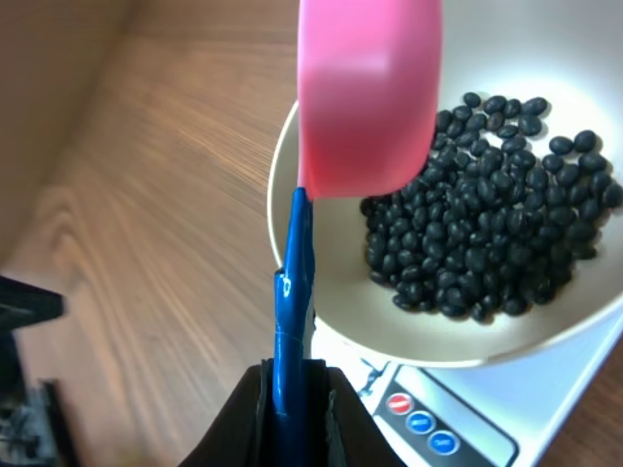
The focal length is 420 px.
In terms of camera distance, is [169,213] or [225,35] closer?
[169,213]

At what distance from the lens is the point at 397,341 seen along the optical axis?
0.558ft

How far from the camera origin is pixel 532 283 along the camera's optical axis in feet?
0.601

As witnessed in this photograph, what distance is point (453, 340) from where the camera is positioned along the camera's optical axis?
179mm

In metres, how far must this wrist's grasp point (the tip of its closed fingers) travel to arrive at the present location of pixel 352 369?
0.165

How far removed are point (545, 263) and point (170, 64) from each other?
1.792 feet

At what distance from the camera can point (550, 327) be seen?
0.510 feet

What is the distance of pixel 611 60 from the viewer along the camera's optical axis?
163mm

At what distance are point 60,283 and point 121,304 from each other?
193 mm

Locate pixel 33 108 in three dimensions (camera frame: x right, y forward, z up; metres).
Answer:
(-0.498, 0.728, 0.224)

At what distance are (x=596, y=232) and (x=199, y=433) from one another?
0.315 metres

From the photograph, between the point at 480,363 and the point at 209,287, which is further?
the point at 209,287

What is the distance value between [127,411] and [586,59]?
0.453m

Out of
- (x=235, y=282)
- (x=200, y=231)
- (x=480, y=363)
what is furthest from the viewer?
(x=200, y=231)

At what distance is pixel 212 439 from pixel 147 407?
385mm

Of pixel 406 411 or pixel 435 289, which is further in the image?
pixel 406 411

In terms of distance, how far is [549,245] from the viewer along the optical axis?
0.601 ft

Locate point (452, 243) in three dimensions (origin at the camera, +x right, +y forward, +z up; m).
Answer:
(0.066, 0.201, -0.005)

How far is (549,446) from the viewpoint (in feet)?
0.657

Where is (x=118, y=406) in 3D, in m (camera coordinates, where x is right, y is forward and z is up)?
(-0.198, 0.423, -0.178)

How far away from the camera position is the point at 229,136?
432mm

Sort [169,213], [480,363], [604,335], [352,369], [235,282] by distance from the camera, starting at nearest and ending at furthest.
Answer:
[480,363] → [604,335] → [352,369] → [235,282] → [169,213]

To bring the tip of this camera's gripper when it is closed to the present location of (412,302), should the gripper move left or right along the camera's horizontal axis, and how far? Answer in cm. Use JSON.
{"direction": "right", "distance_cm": 5.2}

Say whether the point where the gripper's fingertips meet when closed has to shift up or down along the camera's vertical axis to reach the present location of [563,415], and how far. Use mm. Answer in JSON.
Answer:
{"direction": "down", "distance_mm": 44}

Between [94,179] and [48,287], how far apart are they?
17.7 cm

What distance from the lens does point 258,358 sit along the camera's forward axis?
325 mm

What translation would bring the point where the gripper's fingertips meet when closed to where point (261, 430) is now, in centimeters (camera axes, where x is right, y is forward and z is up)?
(-0.5, -2.4, 0.1)
